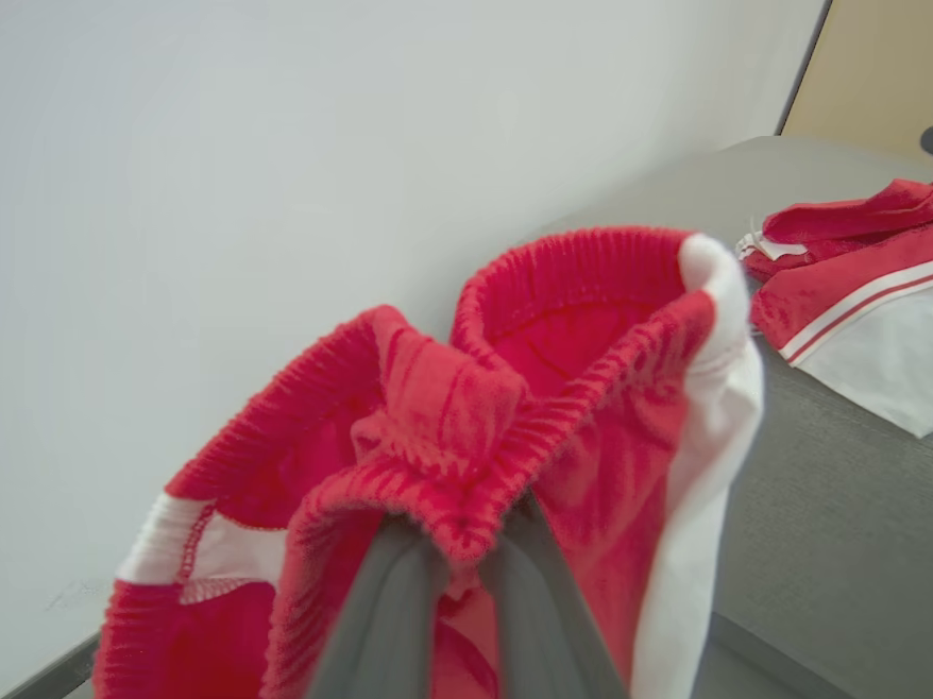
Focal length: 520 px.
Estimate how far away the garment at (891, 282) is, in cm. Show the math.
Actual span ≈ 16.2 cm
Edges: (871, 198), (928, 432)
Span in pixels = √((928 − 871)² + (432 − 198)²) = 241 px
Distance = focal length × actual span / span in pixels = 520 × 16.2 / 241 = 35.0 cm
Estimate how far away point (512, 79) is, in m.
0.544
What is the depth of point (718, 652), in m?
0.512
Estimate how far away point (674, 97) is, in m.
0.864
